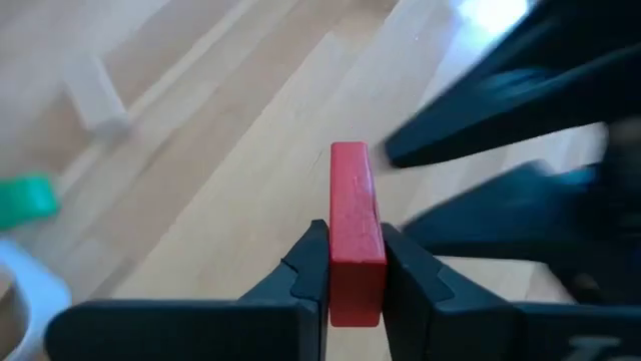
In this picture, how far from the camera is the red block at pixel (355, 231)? Approx. 9.0 centimeters
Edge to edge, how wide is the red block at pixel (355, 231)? Approx. 1.4 centimeters
